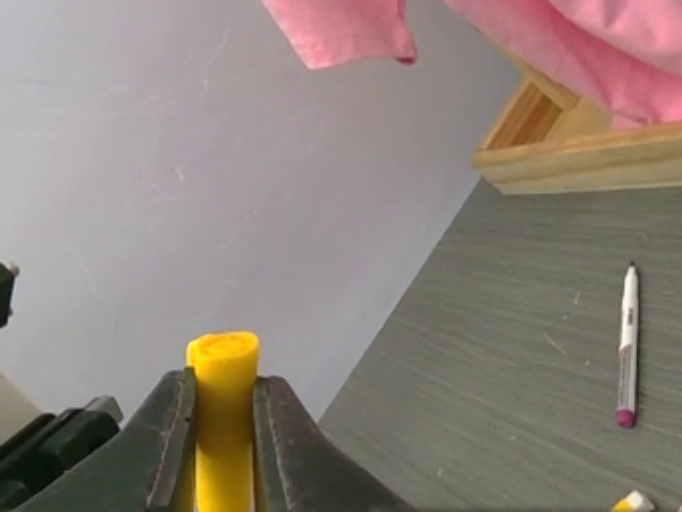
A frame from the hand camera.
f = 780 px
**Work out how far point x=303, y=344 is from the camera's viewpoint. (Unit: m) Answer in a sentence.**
In camera coordinates, point x=303, y=344 has a depth of 0.842 m.

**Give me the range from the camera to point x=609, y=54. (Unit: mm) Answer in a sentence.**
Point x=609, y=54 is at a depth of 573 mm.

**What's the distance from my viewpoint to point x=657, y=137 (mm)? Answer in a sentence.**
The z-distance from the camera to point x=657, y=137 is 568 mm.

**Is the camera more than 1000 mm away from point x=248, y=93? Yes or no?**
no

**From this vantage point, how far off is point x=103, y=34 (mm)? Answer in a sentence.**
The range from the camera to point x=103, y=34 is 740 mm.

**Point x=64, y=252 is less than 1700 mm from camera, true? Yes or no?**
yes

